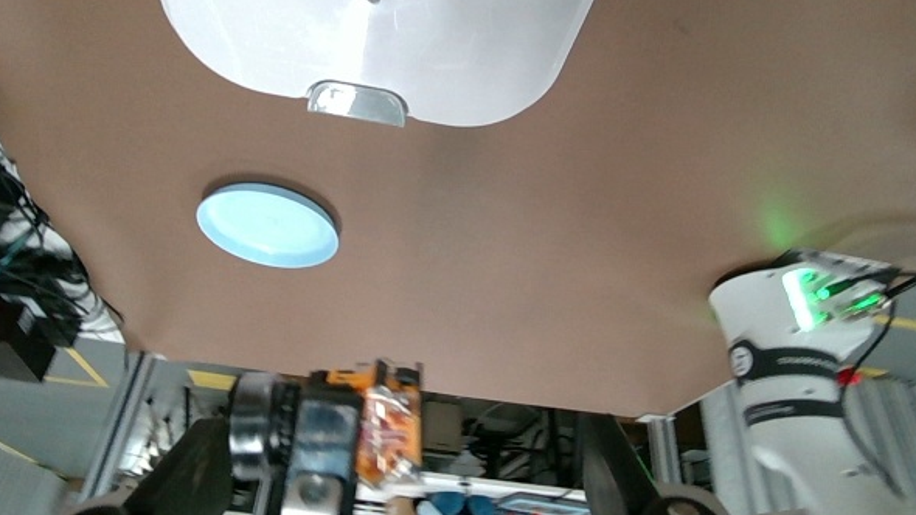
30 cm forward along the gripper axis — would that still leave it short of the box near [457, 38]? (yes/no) no
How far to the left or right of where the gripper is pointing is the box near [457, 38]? 1.9 cm right
